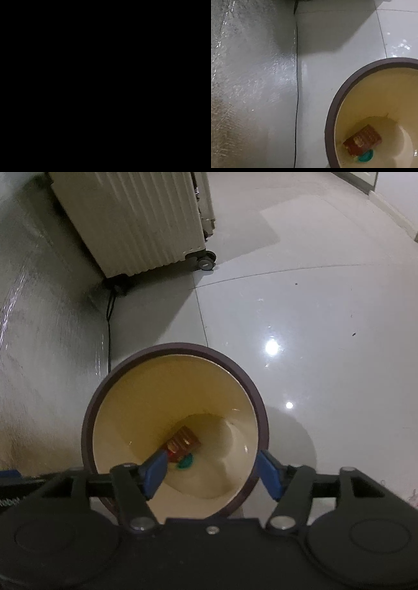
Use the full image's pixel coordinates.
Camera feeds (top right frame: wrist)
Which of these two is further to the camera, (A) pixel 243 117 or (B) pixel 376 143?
(B) pixel 376 143

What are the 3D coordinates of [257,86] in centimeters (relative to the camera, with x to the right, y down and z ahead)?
(-8.9, 0.1, 31.0)

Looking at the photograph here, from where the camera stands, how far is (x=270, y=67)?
0.377 metres

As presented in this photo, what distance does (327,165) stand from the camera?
0.480 meters

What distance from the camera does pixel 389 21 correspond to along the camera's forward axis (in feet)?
2.131

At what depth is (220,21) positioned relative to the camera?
0.203 metres

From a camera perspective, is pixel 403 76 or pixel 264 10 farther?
pixel 264 10

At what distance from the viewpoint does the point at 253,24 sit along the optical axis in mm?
305

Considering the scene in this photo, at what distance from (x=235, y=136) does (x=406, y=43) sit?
0.583 meters

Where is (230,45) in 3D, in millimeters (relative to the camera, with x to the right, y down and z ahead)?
(-102, -51, 226)

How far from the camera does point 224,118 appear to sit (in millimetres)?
204

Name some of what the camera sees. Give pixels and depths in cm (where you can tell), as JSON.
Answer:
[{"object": "red-brown packet", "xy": [362, 139], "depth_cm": 46.5}, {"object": "black cable", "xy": [295, 112]}]

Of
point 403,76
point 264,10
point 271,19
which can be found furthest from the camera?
point 271,19

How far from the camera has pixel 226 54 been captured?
0.218m

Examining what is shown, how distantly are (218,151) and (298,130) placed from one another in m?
0.355

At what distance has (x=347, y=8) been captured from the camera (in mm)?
687

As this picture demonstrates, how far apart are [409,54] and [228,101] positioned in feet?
1.826

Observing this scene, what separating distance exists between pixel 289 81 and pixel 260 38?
0.619 ft
